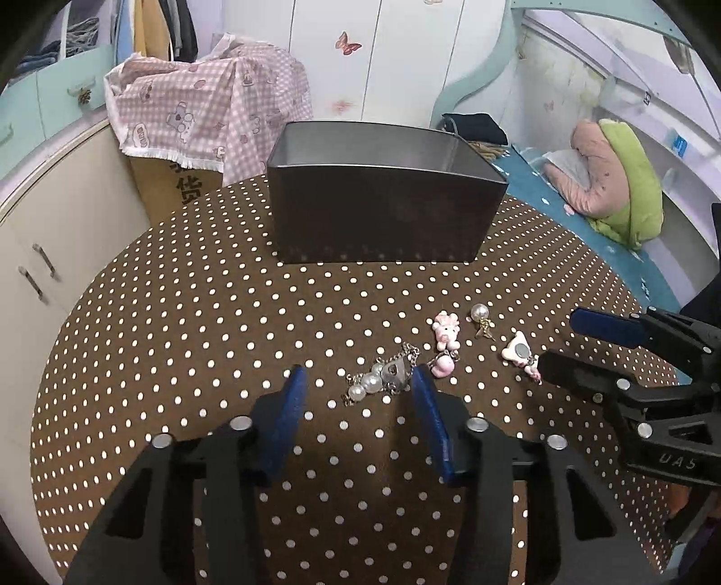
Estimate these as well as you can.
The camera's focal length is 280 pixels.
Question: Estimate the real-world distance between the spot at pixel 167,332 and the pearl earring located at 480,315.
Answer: approx. 187 mm

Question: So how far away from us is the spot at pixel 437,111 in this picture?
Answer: approx. 1219 mm

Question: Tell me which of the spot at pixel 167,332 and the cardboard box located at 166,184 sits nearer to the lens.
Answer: the spot at pixel 167,332

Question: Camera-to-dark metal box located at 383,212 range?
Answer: approx. 155 mm

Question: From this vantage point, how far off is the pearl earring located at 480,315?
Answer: approx. 157 mm

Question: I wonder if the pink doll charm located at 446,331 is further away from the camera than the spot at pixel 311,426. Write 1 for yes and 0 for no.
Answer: 1

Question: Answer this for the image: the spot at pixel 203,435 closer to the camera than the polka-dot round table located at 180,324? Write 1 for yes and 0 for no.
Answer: 1

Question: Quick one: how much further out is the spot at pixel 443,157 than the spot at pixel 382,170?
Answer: approx. 83 mm

